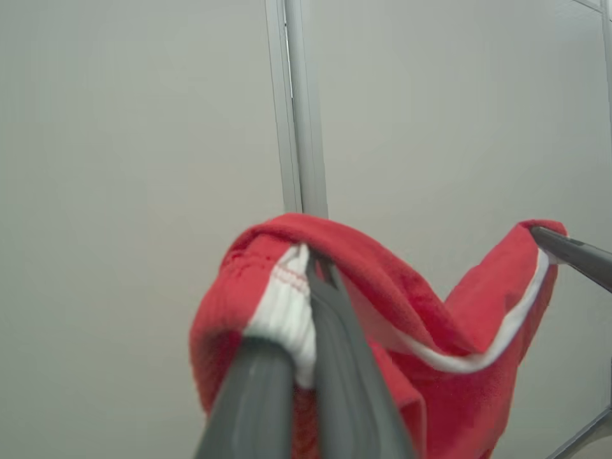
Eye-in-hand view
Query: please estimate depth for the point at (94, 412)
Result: 34.8 cm
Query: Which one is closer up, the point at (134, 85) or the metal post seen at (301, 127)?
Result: The point at (134, 85)
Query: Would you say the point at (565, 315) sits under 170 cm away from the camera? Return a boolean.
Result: True
